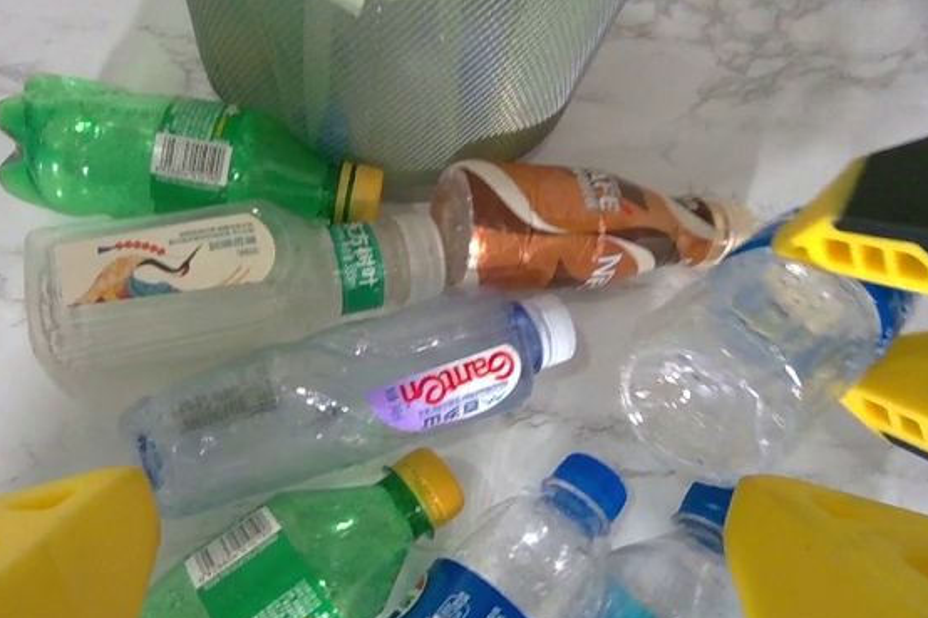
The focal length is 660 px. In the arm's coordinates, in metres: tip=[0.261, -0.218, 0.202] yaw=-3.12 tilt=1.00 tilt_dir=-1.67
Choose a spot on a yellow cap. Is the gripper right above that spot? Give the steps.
Yellow cap: at (434, 484)
Where the gripper would land: (365, 576)
Gap right in the picture: about 0.024 m
Gap up in the picture: about 0.032 m
Picture right, in the arm's axes = (cos(yaw), sin(yaw)) = (cos(-3.12), sin(-3.12)) = (-1.000, -0.022)
Picture up, in the arm's axes = (-sin(yaw), cos(yaw)) = (0.022, -1.000)
Move = gap right * picture right + gap up * picture up = 0.024 * (-1.000, -0.022) + 0.032 * (0.022, -1.000) = (-0.023, -0.033) m
New position = tip + move = (0.261, -0.218) + (-0.023, -0.033) = (0.238, -0.251) m
Length of the move = sqrt((-0.023)^2 + (-0.033)^2) = 0.040 m
Lined up (within 0.02 m)? 0.040 >= 0.02, so no
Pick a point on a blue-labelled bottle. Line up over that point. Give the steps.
Blue-labelled bottle: at (488, 615)
Where the gripper would land: (365, 576)
Gap right in the picture: about 0.041 m
Gap up in the picture: about -0.012 m
Picture right, in the arm's axes = (cos(yaw), sin(yaw)) = (cos(-3.12), sin(-3.12)) = (-1.000, -0.022)
Picture up, in the arm's axes = (-sin(yaw), cos(yaw)) = (0.022, -1.000)
Move = gap right * picture right + gap up * picture up = 0.041 * (-1.000, -0.022) + (-0.012) * (0.022, -1.000) = (-0.041, 0.011) m
New position = tip + move = (0.261, -0.218) + (-0.041, 0.011) = (0.220, -0.207) m
Length of the move = sqrt((-0.041)^2 + 0.011^2) = 0.042 m
Lined up already (within 0.02 m)? 0.042 >= 0.02, so no
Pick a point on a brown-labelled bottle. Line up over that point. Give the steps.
Brown-labelled bottle: at (588, 230)
Where the gripper would land: (365, 576)
Gap right in the picture: about 0.089 m
Gap up in the picture: about 0.144 m
Picture right, in the arm's axes = (cos(yaw), sin(yaw)) = (cos(-3.12), sin(-3.12)) = (-1.000, -0.022)
Picture up, in the arm's axes = (-sin(yaw), cos(yaw)) = (0.022, -1.000)
Move = gap right * picture right + gap up * picture up = 0.089 * (-1.000, -0.022) + 0.144 * (0.022, -1.000) = (-0.086, -0.146) m
New position = tip + move = (0.261, -0.218) + (-0.086, -0.146) = (0.175, -0.364) m
Length of the move = sqrt((-0.086)^2 + (-0.146)^2) = 0.169 m
Lined up already (within 0.02 m)? 0.169 >= 0.02, so no
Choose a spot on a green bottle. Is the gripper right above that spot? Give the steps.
Green bottle: at (153, 154)
Where the gripper would land: (365, 576)
Gap right in the picture: about -0.099 m
Gap up in the picture: about 0.157 m
Picture right, in the arm's axes = (cos(yaw), sin(yaw)) = (cos(-3.12), sin(-3.12)) = (-1.000, -0.022)
Picture up, in the arm's axes = (-sin(yaw), cos(yaw)) = (0.022, -1.000)
Move = gap right * picture right + gap up * picture up = -0.099 * (-1.000, -0.022) + 0.157 * (0.022, -1.000) = (0.102, -0.155) m
New position = tip + move = (0.261, -0.218) + (0.102, -0.155) = (0.363, -0.373) m
Length of the move = sqrt(0.102^2 + (-0.155)^2) = 0.186 m
Lined up (within 0.02 m)? 0.186 >= 0.02, so no
